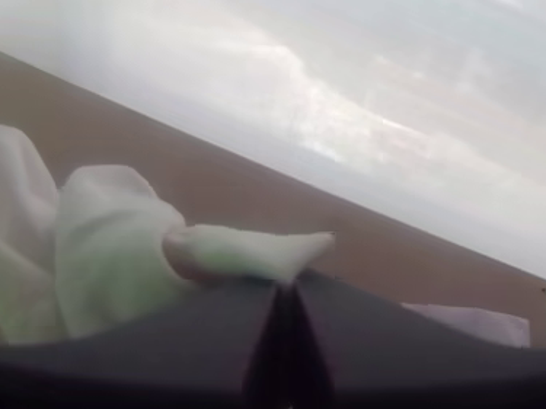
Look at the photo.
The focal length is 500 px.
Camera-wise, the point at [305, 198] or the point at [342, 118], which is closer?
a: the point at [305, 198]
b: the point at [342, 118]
a
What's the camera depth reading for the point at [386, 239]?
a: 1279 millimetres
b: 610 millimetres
b
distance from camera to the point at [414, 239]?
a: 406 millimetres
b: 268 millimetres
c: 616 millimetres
c
